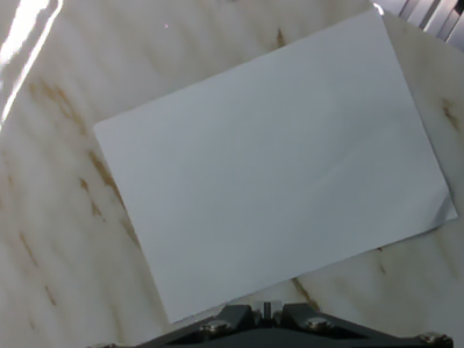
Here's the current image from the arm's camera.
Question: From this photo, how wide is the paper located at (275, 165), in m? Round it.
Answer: 0.21 metres

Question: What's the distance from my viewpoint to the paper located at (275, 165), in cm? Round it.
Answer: 50 centimetres

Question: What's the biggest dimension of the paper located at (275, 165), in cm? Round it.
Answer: 29 centimetres

